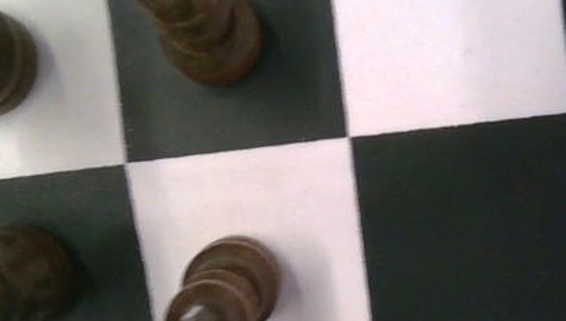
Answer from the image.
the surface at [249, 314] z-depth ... 7.9 centimetres.
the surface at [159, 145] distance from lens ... 10.2 centimetres.
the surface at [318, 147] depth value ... 9.9 centimetres.
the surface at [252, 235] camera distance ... 10.0 centimetres.
